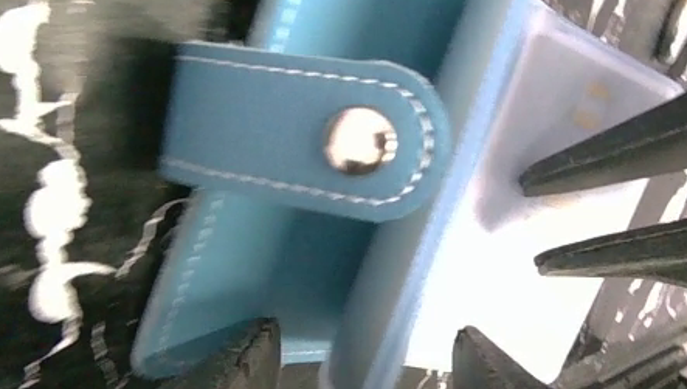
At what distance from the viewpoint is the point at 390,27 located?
135 mm

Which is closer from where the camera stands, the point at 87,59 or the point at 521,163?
the point at 87,59

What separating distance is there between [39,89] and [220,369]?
0.05 metres

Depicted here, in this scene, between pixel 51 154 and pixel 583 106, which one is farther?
pixel 583 106

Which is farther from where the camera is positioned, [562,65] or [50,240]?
[562,65]

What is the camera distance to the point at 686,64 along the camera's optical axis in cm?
26.7

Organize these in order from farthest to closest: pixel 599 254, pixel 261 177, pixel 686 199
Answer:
1. pixel 686 199
2. pixel 599 254
3. pixel 261 177

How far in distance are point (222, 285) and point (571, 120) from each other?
0.10m

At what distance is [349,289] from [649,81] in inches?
4.27

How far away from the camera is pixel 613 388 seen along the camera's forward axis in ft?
1.27

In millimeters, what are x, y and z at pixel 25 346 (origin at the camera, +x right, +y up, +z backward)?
(-54, -26, -114)

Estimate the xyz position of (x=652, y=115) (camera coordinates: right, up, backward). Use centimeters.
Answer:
(6.7, 1.7, -14.4)

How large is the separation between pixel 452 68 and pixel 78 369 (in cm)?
9.0

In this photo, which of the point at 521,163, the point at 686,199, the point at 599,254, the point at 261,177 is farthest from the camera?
the point at 686,199

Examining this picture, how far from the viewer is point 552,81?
0.17 meters

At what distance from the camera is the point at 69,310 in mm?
118

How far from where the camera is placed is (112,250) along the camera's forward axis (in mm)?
120

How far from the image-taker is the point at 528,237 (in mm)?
178

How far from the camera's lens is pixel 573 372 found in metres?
0.33

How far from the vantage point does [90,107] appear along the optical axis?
0.359 ft

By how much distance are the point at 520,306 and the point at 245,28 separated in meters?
0.11

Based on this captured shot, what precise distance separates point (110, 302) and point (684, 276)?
0.13 metres

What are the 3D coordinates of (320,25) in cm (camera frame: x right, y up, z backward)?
(-0.4, 3.0, -12.3)
